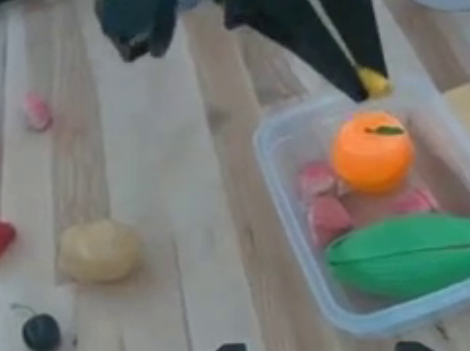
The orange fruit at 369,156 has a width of 0.051 meters.
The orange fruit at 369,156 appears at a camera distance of 0.399 meters.
